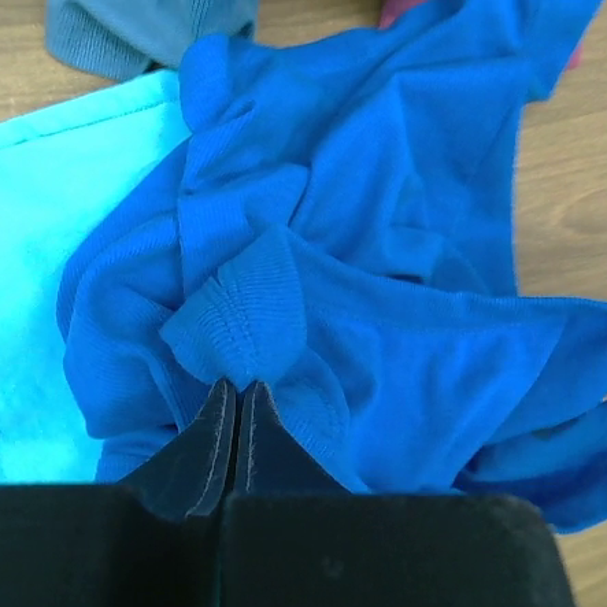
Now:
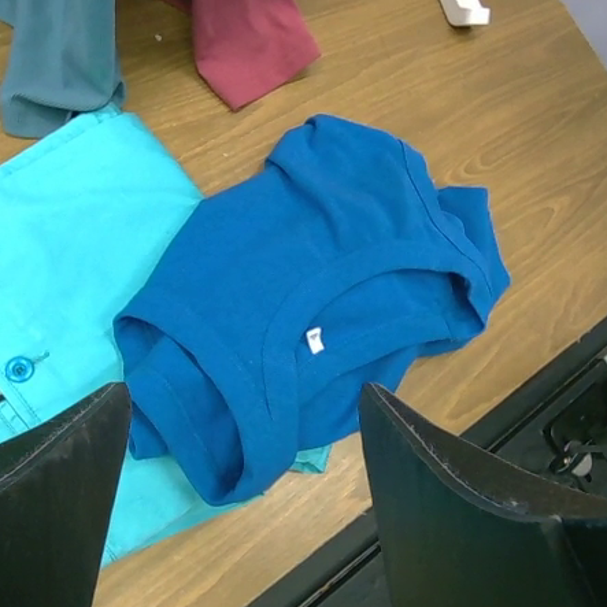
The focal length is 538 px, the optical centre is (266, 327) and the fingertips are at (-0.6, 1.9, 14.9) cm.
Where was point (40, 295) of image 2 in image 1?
[12, 348]
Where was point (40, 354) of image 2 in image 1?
out of view
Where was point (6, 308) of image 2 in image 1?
out of view
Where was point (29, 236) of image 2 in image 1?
[21, 255]
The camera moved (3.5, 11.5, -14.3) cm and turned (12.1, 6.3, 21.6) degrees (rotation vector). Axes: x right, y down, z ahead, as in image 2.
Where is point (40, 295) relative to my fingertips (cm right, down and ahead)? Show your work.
Match in image 1: (12, 348)
Lens distortion: small
With the camera's turn undone = (12, 348) rotated by (-12.1, -6.3, -21.6) degrees = (-27, 583)
Disparity in y = 583 - 295 = 288 px
Pixels from centre = 583 - 327 = 256 px
Depth = (focal length * move down - pixels from centre * move ahead) / disparity = (538 * 11.5 - 256 * (-14.3)) / 288 = (6187 - (-3660.8)) / 288 = 9847.8 / 288 = 34.2 cm
Right of the camera = (x - centre x) * depth / focal length = (40 - 266) * 34.2 / 538 = -14.4 cm
Down from the camera = (y - centre y) * depth / focal length = (295 - 327) * 34.2 / 538 = -2.0 cm
Offset = (right, down, depth) - fingertips = (-14.4, -2.0, 34.2) - (-0.6, 1.9, 14.9) = (-13.8, -3.9, 19.3) cm
Between the fingers? no
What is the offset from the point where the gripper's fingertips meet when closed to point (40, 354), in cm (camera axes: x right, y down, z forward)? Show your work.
Match in image 1: out of view, so can't triangulate
Depth: about 33.2 cm
Right of the camera: about -14.1 cm
Down from the camera: about 1.7 cm
Offset = (right, down, depth) - fingertips = (-14.1, 1.7, 33.2) - (-0.6, 1.9, 14.9) = (-13.5, -0.2, 18.3) cm
Between the fingers? no
